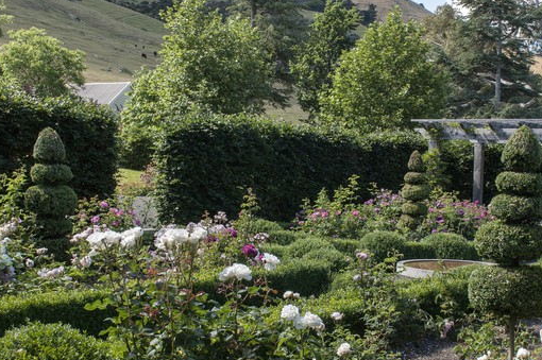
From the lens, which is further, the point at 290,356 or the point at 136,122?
the point at 136,122

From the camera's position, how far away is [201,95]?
21585mm

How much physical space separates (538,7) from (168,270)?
3046 cm

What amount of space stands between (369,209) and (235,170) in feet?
9.29

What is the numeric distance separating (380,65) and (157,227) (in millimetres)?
15131

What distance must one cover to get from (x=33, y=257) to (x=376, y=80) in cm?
1820

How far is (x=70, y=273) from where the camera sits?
6.37 m

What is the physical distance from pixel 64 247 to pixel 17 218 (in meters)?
0.87

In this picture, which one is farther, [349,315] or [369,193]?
[369,193]

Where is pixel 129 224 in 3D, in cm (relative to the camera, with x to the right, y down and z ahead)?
(-210, 66, 947)

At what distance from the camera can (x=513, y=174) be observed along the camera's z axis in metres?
5.37

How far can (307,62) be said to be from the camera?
105 ft

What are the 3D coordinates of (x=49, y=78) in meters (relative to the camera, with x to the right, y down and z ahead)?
(-13.39, -6.16, 39.02)

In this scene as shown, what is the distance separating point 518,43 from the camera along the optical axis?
29349 mm

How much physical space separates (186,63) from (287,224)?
418 inches

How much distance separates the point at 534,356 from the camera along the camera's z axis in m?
4.97

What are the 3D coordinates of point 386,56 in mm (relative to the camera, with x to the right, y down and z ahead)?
(4374, -4669, 23990)

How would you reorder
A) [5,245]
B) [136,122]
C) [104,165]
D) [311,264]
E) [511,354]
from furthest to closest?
[136,122]
[104,165]
[311,264]
[5,245]
[511,354]

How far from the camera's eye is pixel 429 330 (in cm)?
659

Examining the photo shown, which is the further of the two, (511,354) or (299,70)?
(299,70)

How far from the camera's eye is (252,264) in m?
7.48

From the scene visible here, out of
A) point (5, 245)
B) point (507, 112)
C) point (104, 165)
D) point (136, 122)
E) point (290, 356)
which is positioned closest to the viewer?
point (290, 356)

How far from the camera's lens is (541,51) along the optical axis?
105ft
